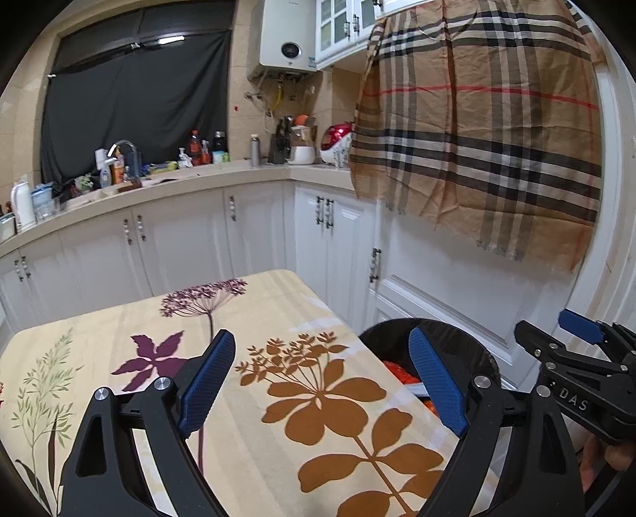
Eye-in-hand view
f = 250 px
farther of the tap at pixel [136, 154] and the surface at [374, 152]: The tap at pixel [136, 154]
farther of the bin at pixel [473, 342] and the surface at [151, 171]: The surface at [151, 171]
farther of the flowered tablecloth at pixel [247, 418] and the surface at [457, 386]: The flowered tablecloth at pixel [247, 418]
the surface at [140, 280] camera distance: 91.4 centimetres
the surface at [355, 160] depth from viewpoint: 59.3 centimetres
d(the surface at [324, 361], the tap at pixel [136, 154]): 155.8 centimetres
